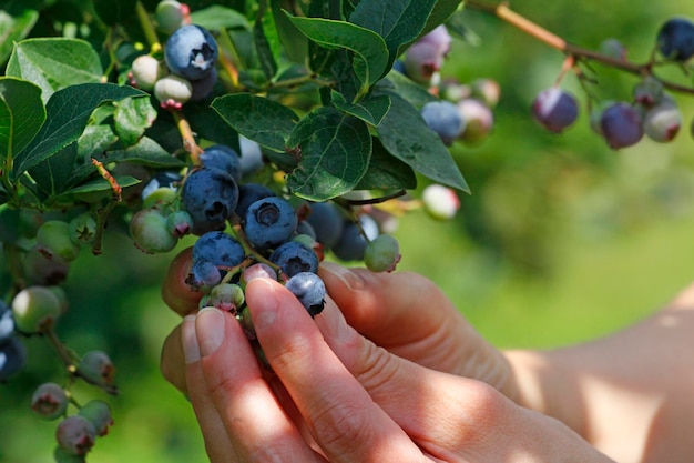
[request] narrower than 2.9 centimetres, the blueberry at x=210, y=198? Answer yes or no.
[reply] Yes
